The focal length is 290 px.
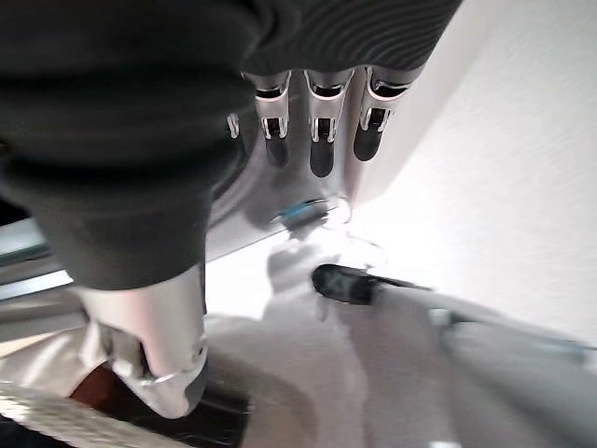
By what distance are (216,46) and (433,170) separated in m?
0.639

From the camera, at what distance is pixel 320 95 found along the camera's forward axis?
0.144m

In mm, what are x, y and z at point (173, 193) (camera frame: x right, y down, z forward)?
(-23, -9, 60)

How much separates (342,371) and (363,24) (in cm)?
61.3

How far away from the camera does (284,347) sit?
0.606 m

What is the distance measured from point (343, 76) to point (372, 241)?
0.511m

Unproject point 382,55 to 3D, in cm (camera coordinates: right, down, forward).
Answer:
(2.5, -4.7, 7.7)

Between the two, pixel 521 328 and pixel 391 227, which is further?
pixel 391 227

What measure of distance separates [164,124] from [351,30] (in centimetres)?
4.8

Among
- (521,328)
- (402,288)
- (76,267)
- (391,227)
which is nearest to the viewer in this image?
(76,267)

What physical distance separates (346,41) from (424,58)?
0.027 m

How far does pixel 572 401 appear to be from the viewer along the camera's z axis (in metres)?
0.151

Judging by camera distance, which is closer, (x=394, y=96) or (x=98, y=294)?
(x=98, y=294)

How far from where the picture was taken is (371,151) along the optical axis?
0.588ft

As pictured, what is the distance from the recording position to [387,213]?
60.6cm

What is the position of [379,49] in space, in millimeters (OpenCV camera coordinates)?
(24, -47, 74)

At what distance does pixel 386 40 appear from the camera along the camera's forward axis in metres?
0.071

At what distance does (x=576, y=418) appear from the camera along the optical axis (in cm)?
14.4

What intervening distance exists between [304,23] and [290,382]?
0.627 m

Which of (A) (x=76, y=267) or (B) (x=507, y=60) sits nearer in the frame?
(A) (x=76, y=267)

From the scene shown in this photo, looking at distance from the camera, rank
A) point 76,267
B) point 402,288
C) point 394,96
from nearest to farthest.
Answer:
point 76,267 → point 394,96 → point 402,288

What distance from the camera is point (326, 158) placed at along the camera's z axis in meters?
0.189

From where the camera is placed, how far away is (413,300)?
14.15 inches
